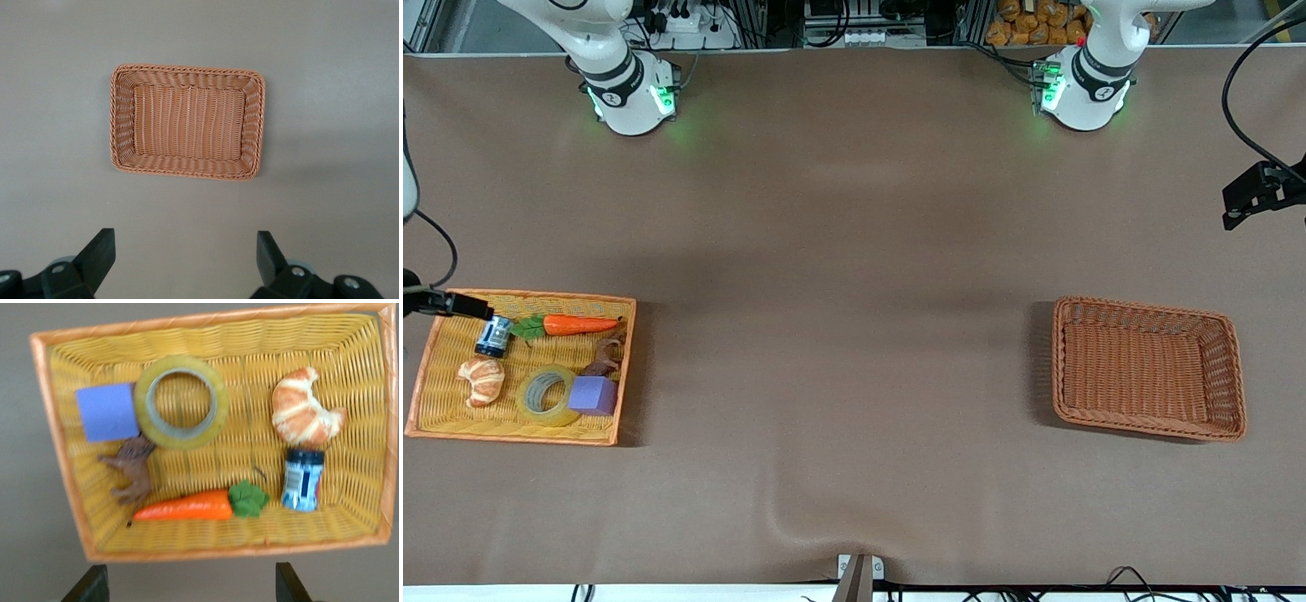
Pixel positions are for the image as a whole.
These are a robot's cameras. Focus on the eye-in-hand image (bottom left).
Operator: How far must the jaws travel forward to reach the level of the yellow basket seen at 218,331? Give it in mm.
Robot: 175 mm more.
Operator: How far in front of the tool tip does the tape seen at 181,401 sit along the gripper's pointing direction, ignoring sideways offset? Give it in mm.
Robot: Looks like 232 mm.
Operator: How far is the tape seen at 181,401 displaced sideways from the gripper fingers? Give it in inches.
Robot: 1.1 in left, more or less.
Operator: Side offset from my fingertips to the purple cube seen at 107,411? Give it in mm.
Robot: 105 mm left, roughly.
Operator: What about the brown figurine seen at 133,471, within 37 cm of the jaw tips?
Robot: Yes.
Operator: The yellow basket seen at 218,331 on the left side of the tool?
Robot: No.
